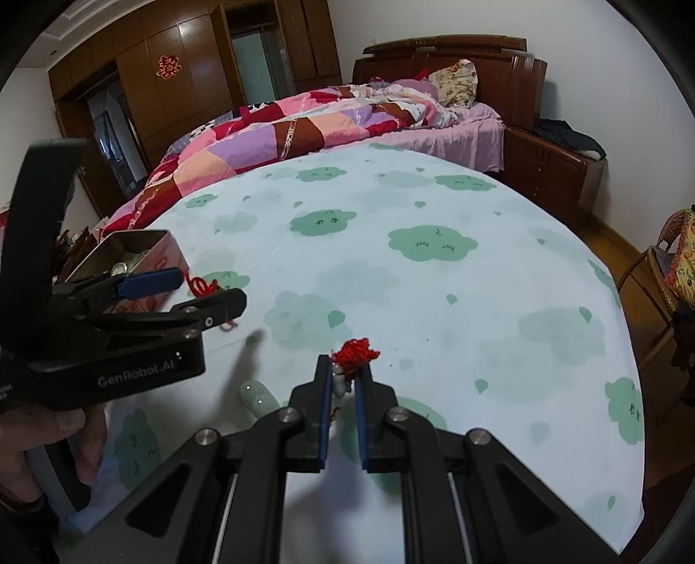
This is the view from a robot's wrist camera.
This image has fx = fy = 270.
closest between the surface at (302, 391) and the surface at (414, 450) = the surface at (414, 450)
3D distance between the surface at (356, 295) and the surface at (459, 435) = 12.1 centimetres
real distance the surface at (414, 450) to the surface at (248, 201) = 32.9 centimetres
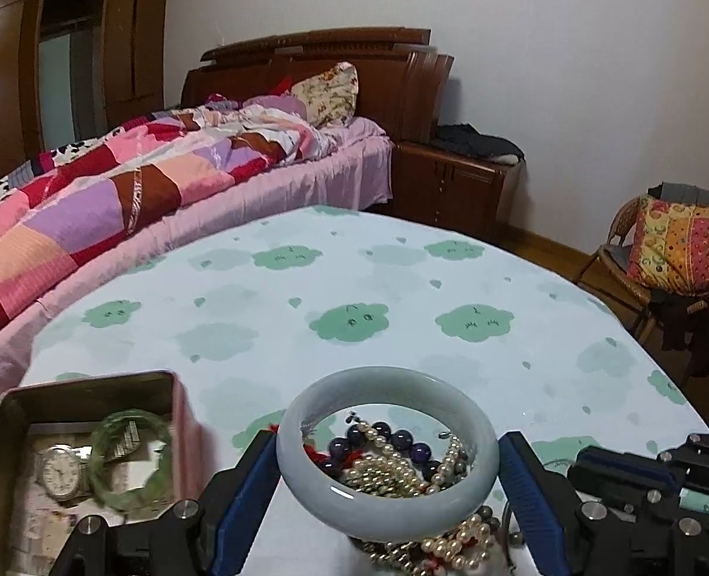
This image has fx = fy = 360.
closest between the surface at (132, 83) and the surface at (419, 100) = the surface at (419, 100)
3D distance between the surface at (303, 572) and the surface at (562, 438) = 18.2 centimetres
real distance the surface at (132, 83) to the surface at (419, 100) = 264.9 centimetres
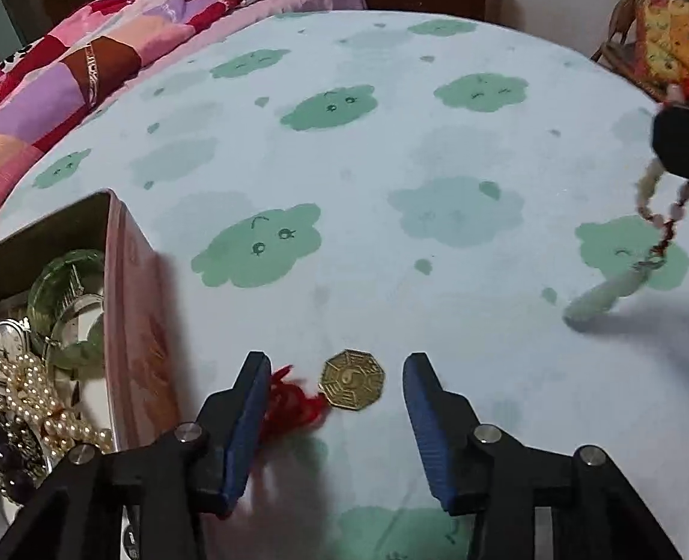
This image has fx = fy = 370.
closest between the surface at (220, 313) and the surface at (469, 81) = the surface at (220, 313)
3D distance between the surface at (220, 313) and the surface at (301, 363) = 4.4 centimetres
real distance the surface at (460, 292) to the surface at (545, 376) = 4.8 centimetres
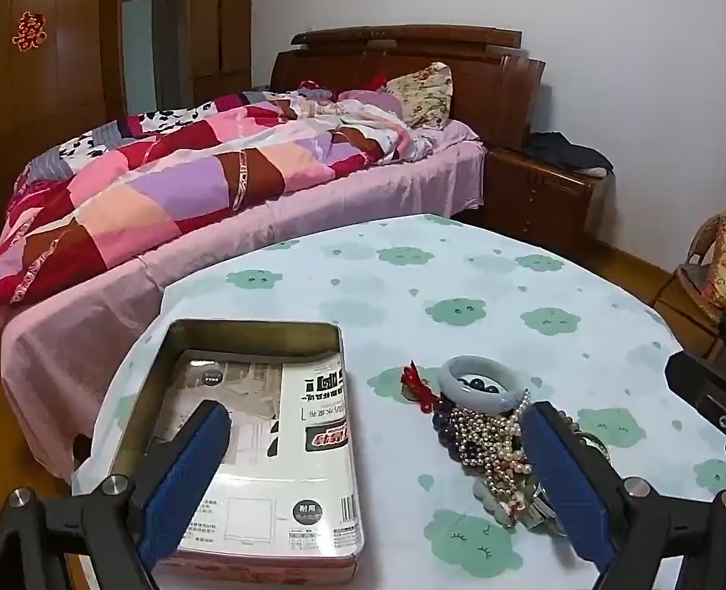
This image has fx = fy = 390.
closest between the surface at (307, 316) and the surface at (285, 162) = the surface at (307, 316)
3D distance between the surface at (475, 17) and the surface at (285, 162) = 149.3 centimetres
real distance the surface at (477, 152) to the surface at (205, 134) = 114.3 centimetres
